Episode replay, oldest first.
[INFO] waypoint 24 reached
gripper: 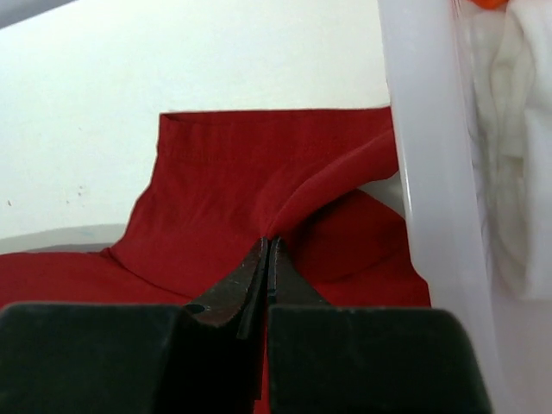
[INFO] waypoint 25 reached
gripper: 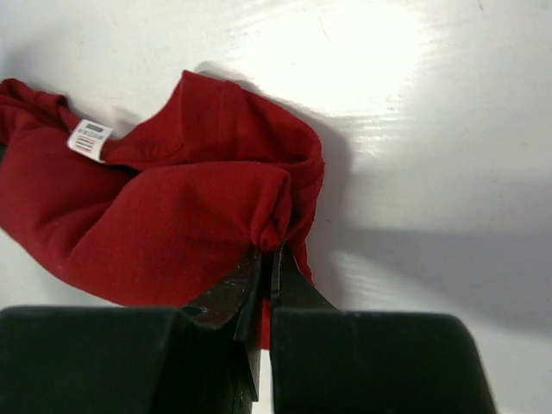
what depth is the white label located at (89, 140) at 19.3 cm
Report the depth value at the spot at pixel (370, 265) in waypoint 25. 15.1 cm
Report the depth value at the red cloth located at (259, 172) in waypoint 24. 20.6 cm
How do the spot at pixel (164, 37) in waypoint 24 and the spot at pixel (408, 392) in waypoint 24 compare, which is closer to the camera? the spot at pixel (408, 392) in waypoint 24
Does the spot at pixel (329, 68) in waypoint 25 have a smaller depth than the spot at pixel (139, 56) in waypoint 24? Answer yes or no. yes
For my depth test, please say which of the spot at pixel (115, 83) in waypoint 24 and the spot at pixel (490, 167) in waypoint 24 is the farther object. the spot at pixel (115, 83) in waypoint 24
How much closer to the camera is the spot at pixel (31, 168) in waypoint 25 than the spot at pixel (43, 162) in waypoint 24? 7.5 cm
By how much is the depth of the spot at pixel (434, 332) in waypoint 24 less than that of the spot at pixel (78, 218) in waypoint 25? 14.3 cm
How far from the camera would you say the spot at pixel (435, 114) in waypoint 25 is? 11.8 cm
